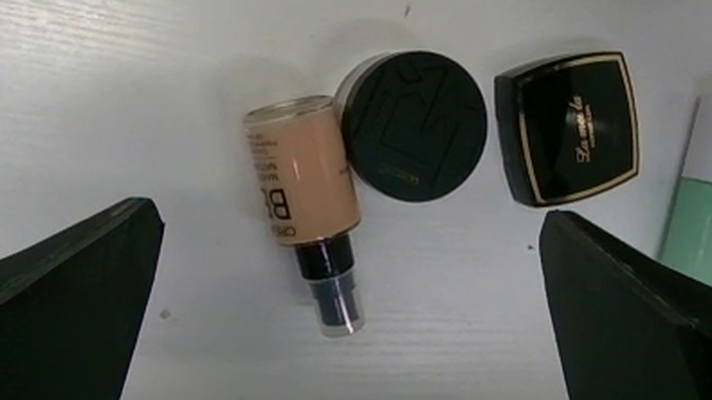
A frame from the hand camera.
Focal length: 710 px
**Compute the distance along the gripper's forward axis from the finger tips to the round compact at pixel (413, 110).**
about 4.3 in

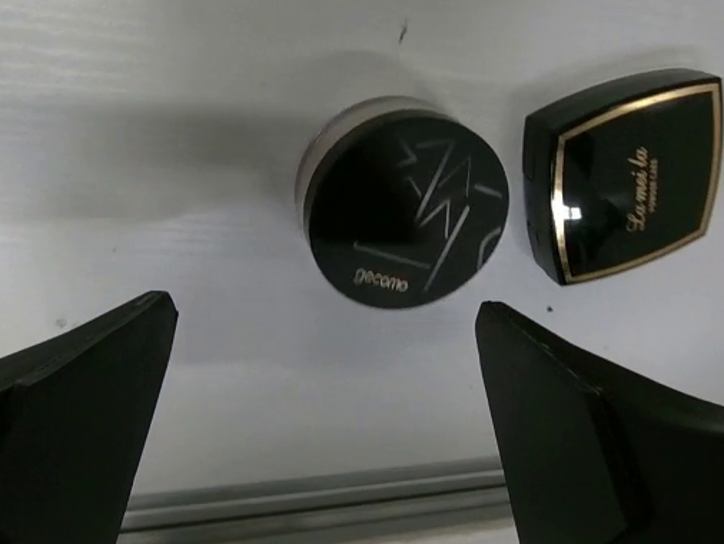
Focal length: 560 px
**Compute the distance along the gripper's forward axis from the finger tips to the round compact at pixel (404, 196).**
about 1.2 in

